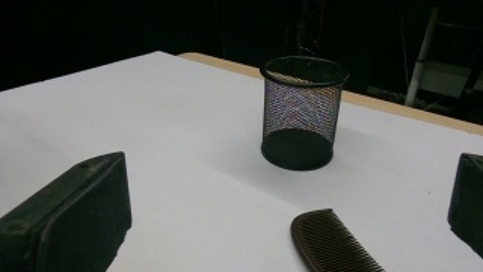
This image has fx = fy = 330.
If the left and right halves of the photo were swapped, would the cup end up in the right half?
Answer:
no
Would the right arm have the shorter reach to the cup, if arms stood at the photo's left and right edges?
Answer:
yes
